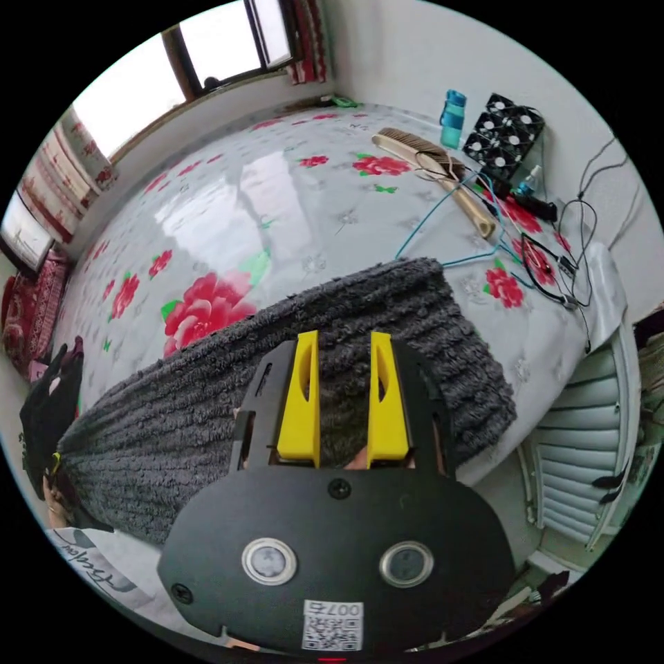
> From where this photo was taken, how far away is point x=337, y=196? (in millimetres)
Its depth is about 372 mm.
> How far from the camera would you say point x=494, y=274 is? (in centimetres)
Close to 28.2 cm.
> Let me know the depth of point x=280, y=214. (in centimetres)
That's 36.5 cm.
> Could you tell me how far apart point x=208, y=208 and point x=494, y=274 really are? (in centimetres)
About 72.2 cm apart.
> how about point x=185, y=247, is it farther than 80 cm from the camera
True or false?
false
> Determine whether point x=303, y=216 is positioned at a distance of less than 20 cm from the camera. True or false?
false
